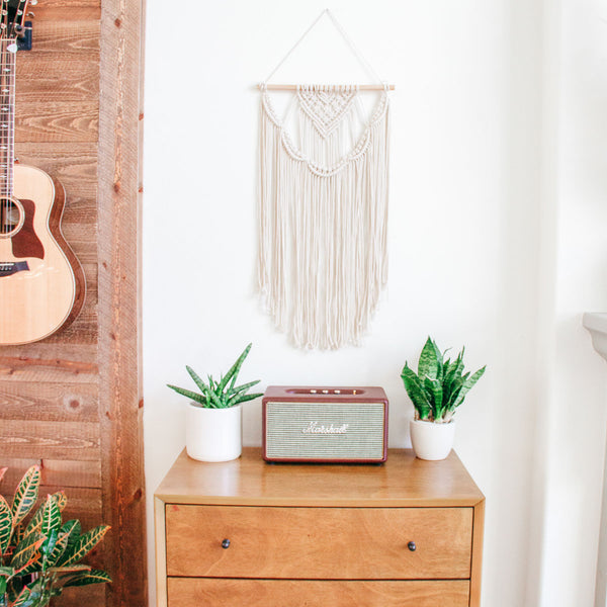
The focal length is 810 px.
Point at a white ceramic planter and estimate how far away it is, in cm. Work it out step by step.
Pixel: (213, 433)
Edges: (185, 431), (241, 435)
Span in the image = √((241 - 185)² + (435 - 431)²) = 56 px
Physical span ≈ 16.2 cm
Depth = focal length · physical span / span in the image = 810 · 16.2 / 56 = 234.3 cm
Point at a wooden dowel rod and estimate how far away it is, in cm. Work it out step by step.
Pixel: (330, 86)
Edges: (259, 87), (395, 87)
Span in the image = 395 - 259 = 136 px
Physical span ≈ 41.2 cm
Depth = focal length · physical span / span in the image = 810 · 41.2 / 136 = 245.4 cm
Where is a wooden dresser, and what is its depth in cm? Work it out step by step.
Pixel: (319, 533)
Edges: (158, 533), (480, 536)
Span in the image = √((480 - 158)² + (536 - 533)²) = 322 px
Physical span ≈ 85.9 cm
Depth = focal length · physical span / span in the image = 810 · 85.9 / 322 = 216.1 cm
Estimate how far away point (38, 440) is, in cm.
248.7
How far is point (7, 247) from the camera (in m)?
2.346
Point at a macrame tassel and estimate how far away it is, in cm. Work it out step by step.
Pixel: (323, 217)
Edges: (323, 348), (325, 87)
Span in the image = √((325 - 323)² + (348 - 87)²) = 261 px
Physical span ≈ 80.4 cm
Depth = focal length · physical span / span in the image = 810 · 80.4 / 261 = 249.5 cm
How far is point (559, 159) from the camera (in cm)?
236.7
